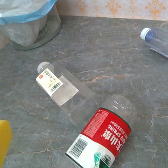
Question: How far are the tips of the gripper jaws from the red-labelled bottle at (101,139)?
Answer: ~15.6 centimeters

